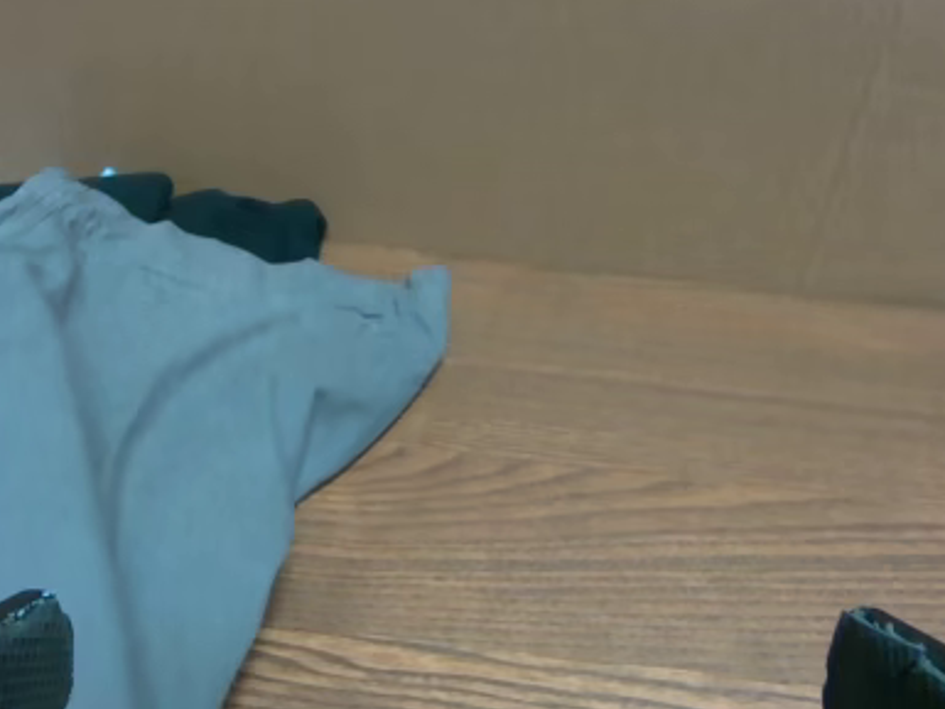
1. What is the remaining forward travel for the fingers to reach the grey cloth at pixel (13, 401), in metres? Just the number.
0.200
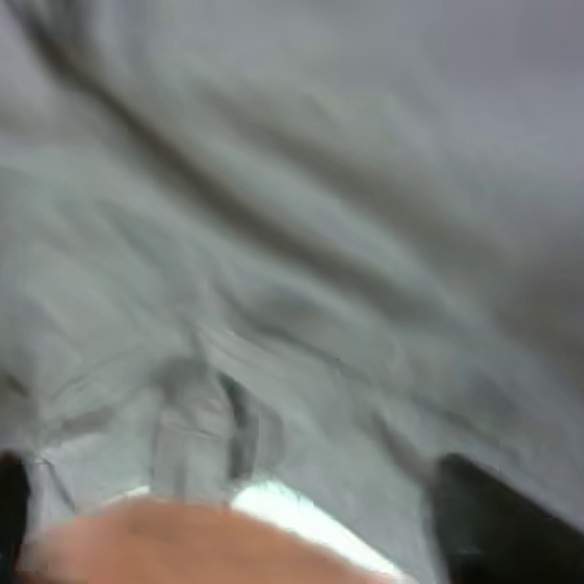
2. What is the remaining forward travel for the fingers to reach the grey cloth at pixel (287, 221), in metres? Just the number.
0.183
